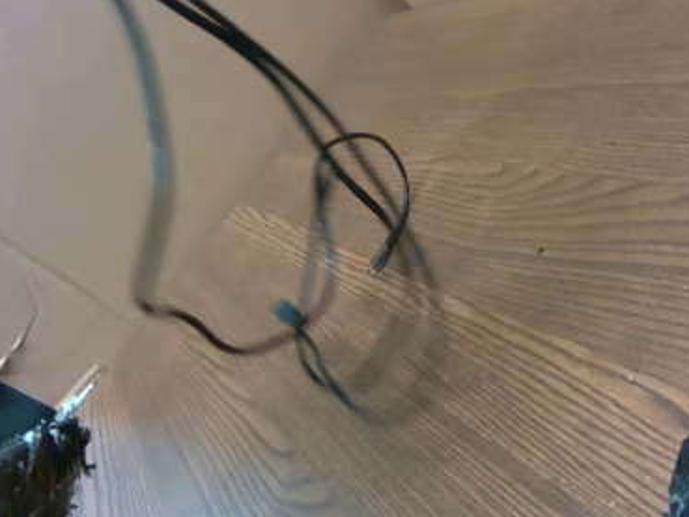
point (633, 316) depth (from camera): 33.1 centimeters
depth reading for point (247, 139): 91.2 centimeters
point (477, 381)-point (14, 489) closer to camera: point (14, 489)
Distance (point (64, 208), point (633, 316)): 72.6 centimeters
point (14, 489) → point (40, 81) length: 80.7 centimeters
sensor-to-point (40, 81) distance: 76.9 centimeters
